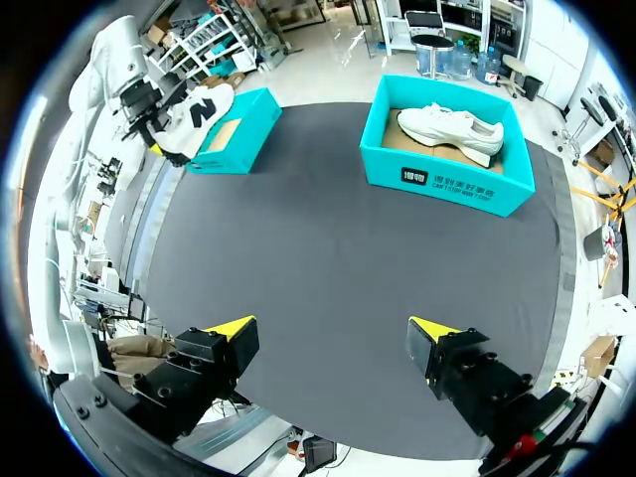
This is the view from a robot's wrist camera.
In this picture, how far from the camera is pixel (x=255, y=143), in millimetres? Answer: Approximately 608mm.
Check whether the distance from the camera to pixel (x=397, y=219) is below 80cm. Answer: yes
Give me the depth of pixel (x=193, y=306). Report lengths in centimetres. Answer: I'd say 56.3cm.
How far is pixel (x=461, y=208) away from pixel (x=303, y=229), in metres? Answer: Just about 0.389m.
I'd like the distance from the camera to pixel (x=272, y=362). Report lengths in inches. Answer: 17.7in, roughly.
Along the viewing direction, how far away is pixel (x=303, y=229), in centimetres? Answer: Pixel (x=303, y=229) sits about 51.3cm away.
